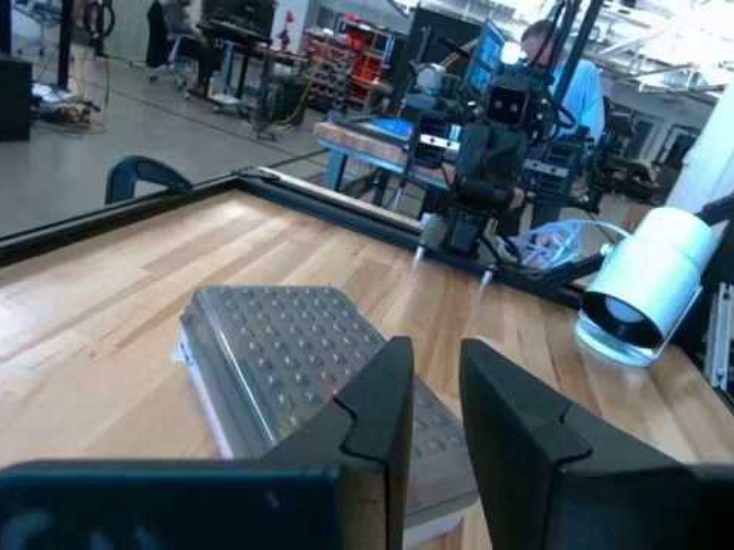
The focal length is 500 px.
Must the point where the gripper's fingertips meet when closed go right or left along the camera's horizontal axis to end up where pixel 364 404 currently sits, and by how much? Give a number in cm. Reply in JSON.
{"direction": "left", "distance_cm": 1.7}

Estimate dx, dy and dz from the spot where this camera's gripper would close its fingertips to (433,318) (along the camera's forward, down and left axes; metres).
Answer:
(0.459, 0.030, -0.060)

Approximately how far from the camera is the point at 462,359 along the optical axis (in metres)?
0.102

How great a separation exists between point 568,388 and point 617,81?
14.017 ft

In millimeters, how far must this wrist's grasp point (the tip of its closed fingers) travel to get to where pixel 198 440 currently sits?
260

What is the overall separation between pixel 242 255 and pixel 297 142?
14.330 feet

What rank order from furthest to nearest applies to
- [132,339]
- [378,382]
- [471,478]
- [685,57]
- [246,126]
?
[246,126] → [685,57] → [132,339] → [471,478] → [378,382]

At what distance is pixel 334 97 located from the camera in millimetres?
4419

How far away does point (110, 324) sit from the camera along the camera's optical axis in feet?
1.327

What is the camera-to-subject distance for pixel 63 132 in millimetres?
3442

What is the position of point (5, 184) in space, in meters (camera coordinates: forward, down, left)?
(2.476, -0.437, 1.734)

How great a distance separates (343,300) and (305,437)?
0.338 metres

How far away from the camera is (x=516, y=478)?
7.1 centimetres

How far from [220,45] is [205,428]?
194.61 inches

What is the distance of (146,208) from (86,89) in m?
4.245

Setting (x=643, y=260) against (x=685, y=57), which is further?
(x=685, y=57)

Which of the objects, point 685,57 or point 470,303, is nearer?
point 470,303

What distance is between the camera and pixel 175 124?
173.38 inches

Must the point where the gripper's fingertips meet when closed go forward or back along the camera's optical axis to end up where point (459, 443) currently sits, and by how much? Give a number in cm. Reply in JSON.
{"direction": "forward", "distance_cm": 18.0}

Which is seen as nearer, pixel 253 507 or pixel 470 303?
pixel 253 507

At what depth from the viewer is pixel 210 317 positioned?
33.7 cm

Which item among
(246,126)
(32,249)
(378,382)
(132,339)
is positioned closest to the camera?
(378,382)

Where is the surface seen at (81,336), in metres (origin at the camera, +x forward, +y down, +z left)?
(0.384, 0.047, 0.214)

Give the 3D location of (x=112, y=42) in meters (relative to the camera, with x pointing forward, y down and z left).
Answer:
(4.540, -2.077, 2.261)

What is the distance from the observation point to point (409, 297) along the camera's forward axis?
604 mm

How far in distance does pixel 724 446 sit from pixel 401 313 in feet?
1.174

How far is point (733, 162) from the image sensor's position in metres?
2.899
